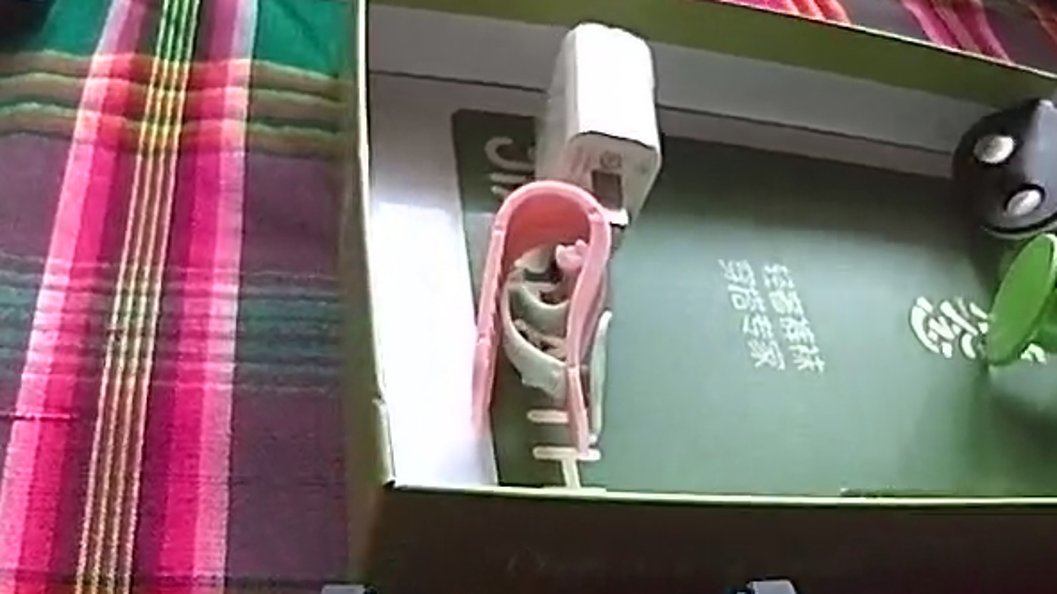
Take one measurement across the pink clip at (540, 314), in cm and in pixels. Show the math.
Actual span ≈ 2.2 cm
Opposite edges: (476, 309), (599, 320)
Apparent span = √((599 - 476)² + (320 - 309)²) = 123 px
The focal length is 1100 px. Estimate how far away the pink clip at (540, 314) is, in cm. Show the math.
Depth = focal length · actual span / apparent span = 1100 · 2.2 / 123 = 19.7 cm
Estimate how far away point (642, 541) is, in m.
0.162
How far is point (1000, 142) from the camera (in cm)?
28.6
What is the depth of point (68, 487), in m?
0.171
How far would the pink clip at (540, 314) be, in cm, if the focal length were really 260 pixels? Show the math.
Depth = focal length · actual span / apparent span = 260 · 2.2 / 123 = 4.7 cm
